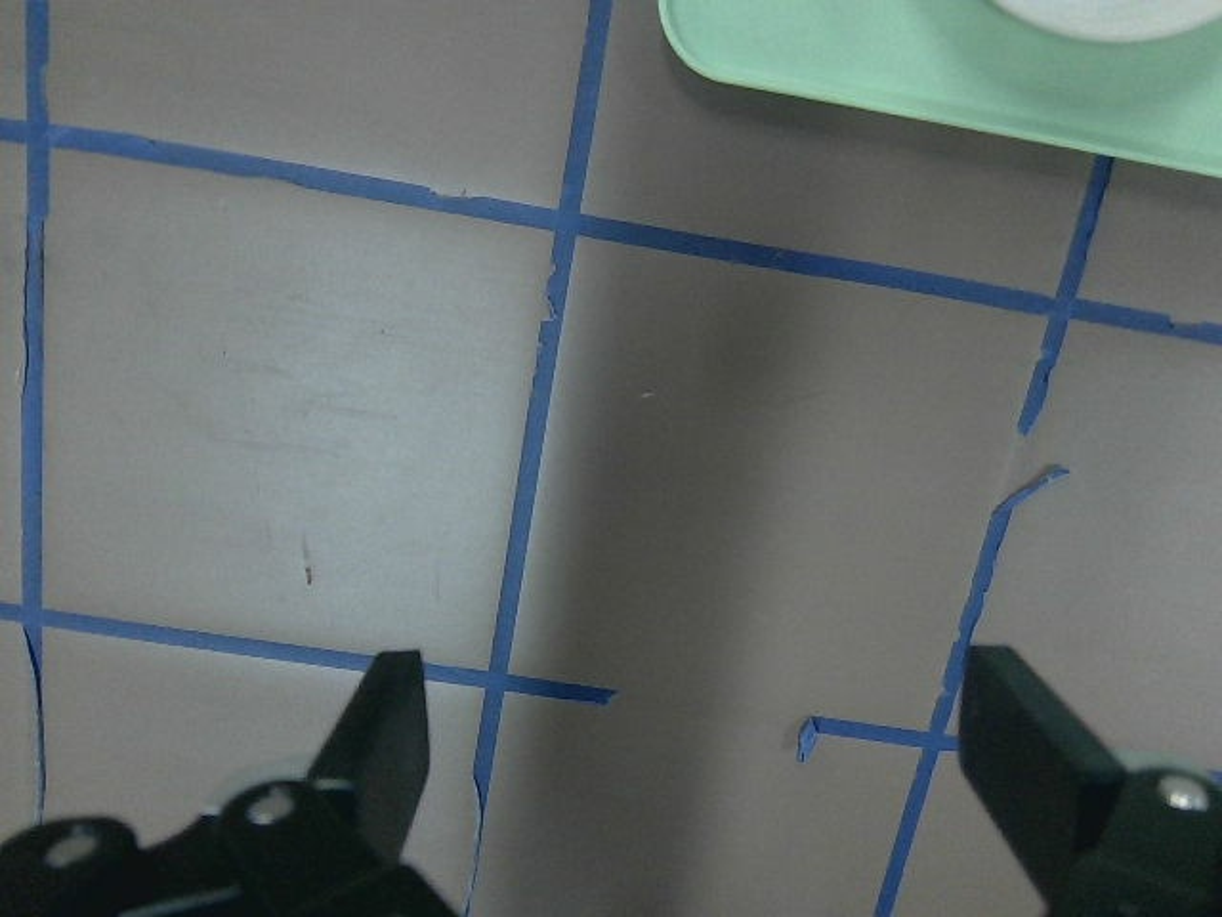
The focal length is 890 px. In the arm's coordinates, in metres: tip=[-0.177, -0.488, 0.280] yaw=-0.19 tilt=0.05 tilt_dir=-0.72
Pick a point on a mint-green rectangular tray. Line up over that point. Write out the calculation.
Mint-green rectangular tray: at (948, 62)
Going straight down, the gripper lands at: (637, 403)
Error right in the picture ≈ 0.137 m
Error up in the picture ≈ 0.149 m
Picture right, in the arm's axes = (cos(yaw), sin(yaw)) = (cos(-0.19), sin(-0.19)) = (0.982, -0.189)
Picture up, in the arm's axes = (-sin(yaw), cos(yaw)) = (0.189, 0.982)
Move = error right * picture right + error up * picture up = 0.137 * (0.982, -0.189) + 0.149 * (0.189, 0.982) = (0.163, 0.120) m
Goal = tip + move = (-0.177, -0.488) + (0.163, 0.120) = (-0.014, -0.368) m
Length of the move = sqrt(0.163^2 + 0.120^2) = 0.202 m
Lined up before the move (within 0.02 m)? 0.202 >= 0.02, so no
